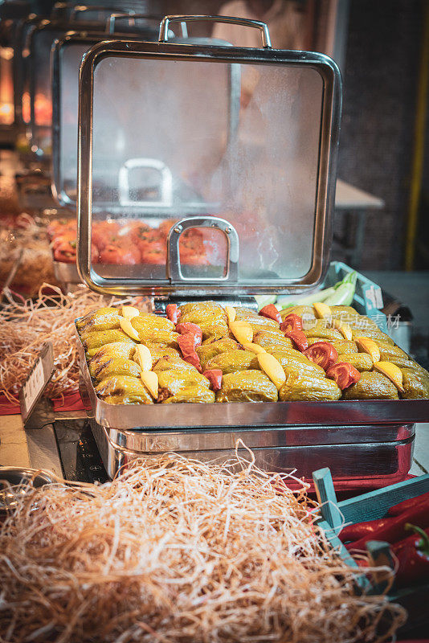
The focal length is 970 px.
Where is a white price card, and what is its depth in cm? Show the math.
Location: (37, 380)
Edge pixels: (22, 420), (51, 342)
Span in the image = sqrt((51 - 22)^2 + (420 - 342)^2) = 83 px
Real span ≈ 10.5 cm
Depth = focal length * real span / span in the image = 970 * 10.5 / 83 = 122.7 cm
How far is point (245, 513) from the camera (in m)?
1.026
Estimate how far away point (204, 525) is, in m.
1.031
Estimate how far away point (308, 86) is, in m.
1.338
